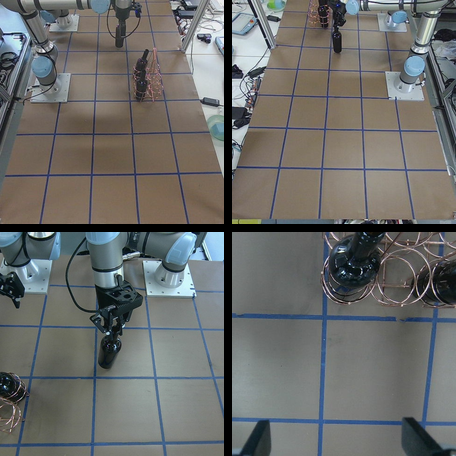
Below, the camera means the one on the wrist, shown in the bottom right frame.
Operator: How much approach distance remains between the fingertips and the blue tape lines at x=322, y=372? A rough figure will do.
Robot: 0.32 metres more.
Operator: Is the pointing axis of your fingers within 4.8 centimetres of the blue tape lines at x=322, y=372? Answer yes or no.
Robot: yes
